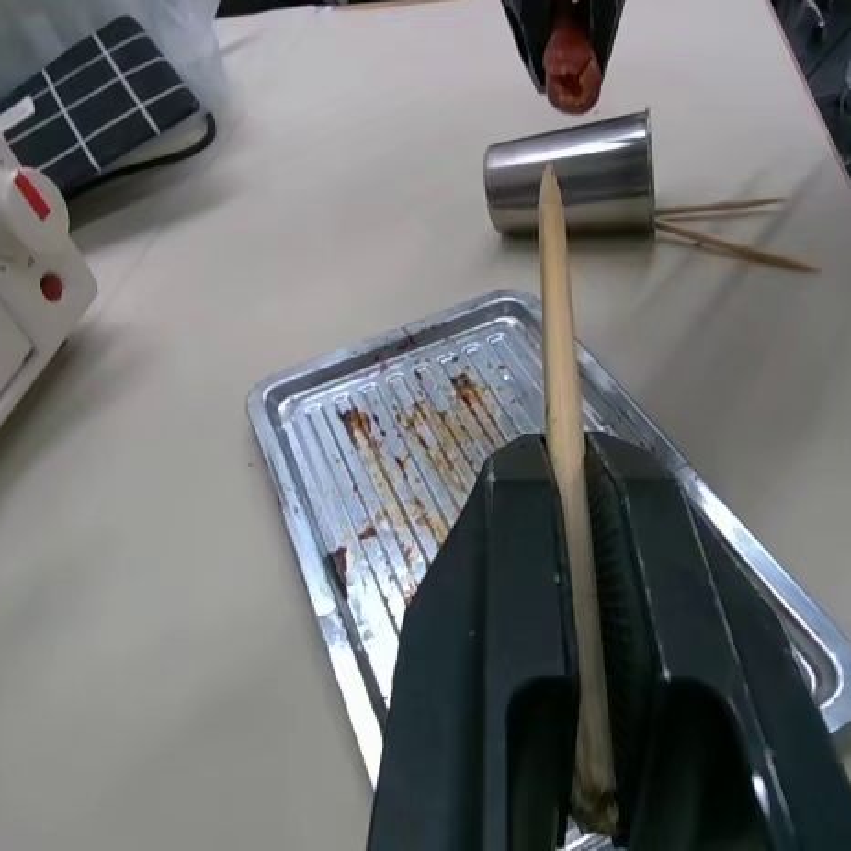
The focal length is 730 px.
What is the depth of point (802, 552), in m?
0.23
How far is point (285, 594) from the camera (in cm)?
24.3
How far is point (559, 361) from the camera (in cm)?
10.9
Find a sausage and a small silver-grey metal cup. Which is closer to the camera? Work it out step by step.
Sausage: pixel (572, 65), depth ~ 17.6 cm
Small silver-grey metal cup: pixel (600, 160), depth ~ 34.1 cm
Depths: 17.6 < 34.1
Answer: sausage
